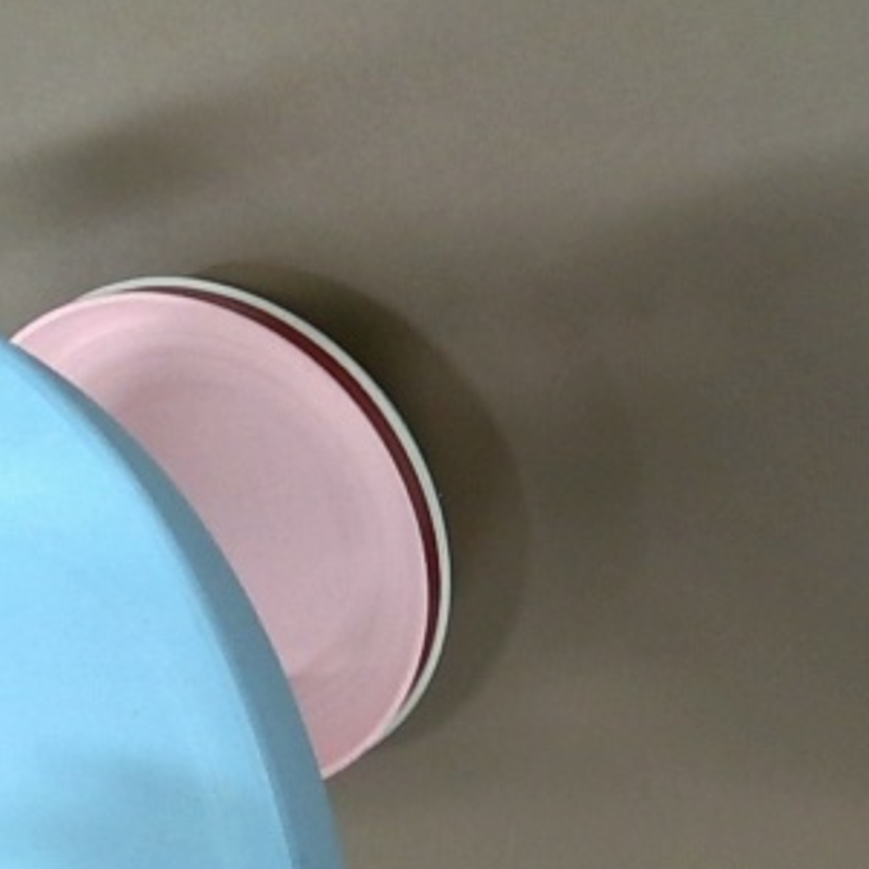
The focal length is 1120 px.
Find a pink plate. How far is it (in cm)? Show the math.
Location: (287, 451)
Opposite edges: (137, 282), (426, 685)
Apparent size = sqrt((426 - 137)^2 + (685 - 282)^2) = 496 px
Real size ≈ 16.9 cm
Distance from the camera = focal length * real size / apparent size = 1120 * 16.9 / 496 = 38.2 cm
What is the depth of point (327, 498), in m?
0.389
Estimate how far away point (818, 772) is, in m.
0.381
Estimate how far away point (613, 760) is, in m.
0.411
